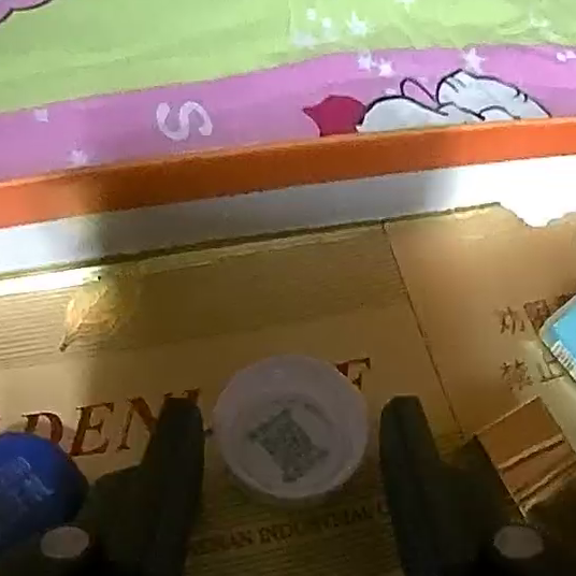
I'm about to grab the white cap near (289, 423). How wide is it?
Around 3.0 centimetres, I'd say.
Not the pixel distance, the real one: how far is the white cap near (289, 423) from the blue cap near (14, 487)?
Roughly 5.5 centimetres.
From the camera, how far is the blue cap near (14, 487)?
10.9 centimetres or so.
